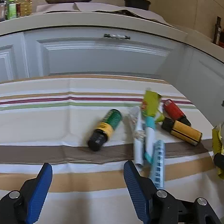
Q1. Is it the case that the spot at pixel (106, 14) is closer to the camera than the spot at pixel (97, 121)? Reply YES or NO.
A1. NO

Q2. Please give distance of the spot at pixel (170, 30) from the spot at pixel (106, 14).
A2. About 32.6 cm

Q3. Of the two, the spot at pixel (122, 210) and the spot at pixel (86, 112), which one is farther back?
A3. The spot at pixel (86, 112)

Q4. How far do you reckon the spot at pixel (122, 210) is from the spot at pixel (86, 112)?
A4. About 16.1 cm

